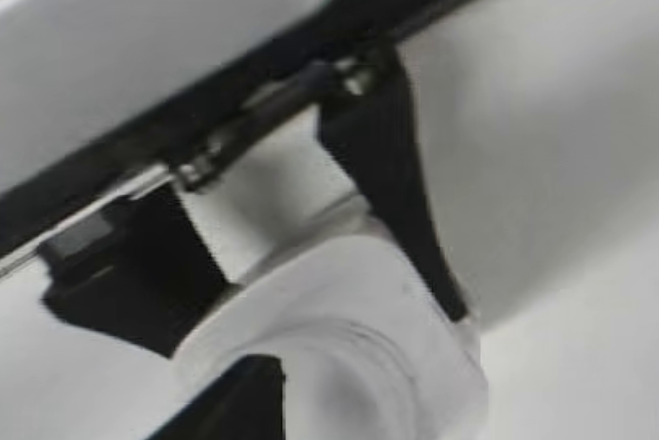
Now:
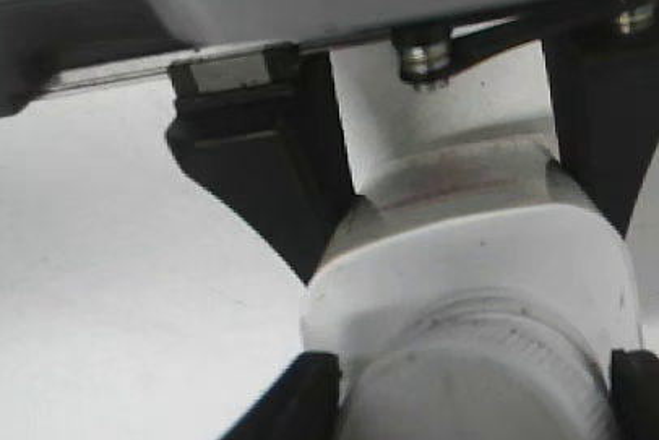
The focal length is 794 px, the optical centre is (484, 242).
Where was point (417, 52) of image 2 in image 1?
[186, 167]
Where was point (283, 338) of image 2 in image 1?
hidden
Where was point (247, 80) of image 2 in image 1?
[94, 236]
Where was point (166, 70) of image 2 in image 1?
[36, 252]
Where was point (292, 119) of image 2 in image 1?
[131, 250]
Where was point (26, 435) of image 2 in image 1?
out of view
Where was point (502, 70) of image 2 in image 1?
hidden
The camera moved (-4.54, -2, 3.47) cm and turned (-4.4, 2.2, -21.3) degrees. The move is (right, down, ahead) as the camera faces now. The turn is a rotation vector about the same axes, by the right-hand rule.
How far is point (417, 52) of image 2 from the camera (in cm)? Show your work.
Match in image 1: (186, 167)
Lens distortion: small
Without the rotation = (186, 167) rotated by (4.4, -2.2, 21.3) degrees = (207, -8)
Disparity in x = 207 - 417 = -210 px
Pixels from centre = 207 - 484 = -277 px
Depth = (focal length * move right - pixels from centre * move ahead) / disparity = (794 * (-4.54) - (-277) * 3.47) / (-210) = (-3604.76 - (-961.19)) / (-210) = -2643.57 / (-210) = 12.6 cm
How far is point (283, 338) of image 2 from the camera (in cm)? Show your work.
Match in image 1: hidden, so can't triangulate
Depth by eye ~ 23.7 cm
